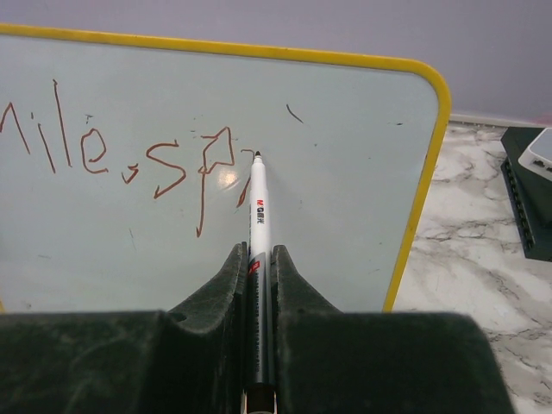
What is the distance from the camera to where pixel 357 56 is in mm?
169

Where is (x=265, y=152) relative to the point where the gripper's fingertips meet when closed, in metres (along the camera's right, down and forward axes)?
(-0.002, -0.054, 0.053)

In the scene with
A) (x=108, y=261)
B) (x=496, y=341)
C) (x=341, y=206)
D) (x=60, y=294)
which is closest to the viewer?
(x=341, y=206)

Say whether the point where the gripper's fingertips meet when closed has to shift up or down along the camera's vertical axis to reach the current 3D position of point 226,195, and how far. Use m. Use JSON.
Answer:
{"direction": "up", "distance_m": 0.029}

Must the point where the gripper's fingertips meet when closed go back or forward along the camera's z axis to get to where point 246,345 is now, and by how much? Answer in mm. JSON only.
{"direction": "back", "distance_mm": 52}

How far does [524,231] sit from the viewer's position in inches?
16.25

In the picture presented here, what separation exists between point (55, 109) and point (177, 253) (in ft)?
0.409

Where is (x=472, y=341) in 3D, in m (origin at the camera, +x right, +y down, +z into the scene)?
(0.019, 0.013, 0.032)

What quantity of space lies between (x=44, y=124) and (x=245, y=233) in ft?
0.503

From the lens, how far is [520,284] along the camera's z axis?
38.2 cm

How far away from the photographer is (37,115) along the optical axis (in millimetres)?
222

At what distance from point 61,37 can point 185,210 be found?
125 mm

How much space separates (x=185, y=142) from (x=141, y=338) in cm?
18.7

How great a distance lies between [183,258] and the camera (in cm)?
25.4

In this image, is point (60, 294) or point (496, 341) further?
point (496, 341)

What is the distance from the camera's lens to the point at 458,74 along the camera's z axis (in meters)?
0.529

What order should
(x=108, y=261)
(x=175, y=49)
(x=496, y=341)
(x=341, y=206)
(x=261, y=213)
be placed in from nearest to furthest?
(x=261, y=213)
(x=175, y=49)
(x=341, y=206)
(x=108, y=261)
(x=496, y=341)

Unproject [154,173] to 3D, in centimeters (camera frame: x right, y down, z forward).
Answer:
(-8.2, -2.4, 22.4)

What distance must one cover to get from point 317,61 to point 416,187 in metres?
0.090

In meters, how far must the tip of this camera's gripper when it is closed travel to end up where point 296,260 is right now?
0.088

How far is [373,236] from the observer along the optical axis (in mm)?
217

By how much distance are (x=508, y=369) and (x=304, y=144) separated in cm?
31.5

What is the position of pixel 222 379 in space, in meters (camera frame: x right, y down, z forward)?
(-0.011, 0.033, 0.065)

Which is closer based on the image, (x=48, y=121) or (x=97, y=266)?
(x=48, y=121)

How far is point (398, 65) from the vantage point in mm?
168

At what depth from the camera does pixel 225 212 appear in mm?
227

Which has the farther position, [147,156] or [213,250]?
[213,250]
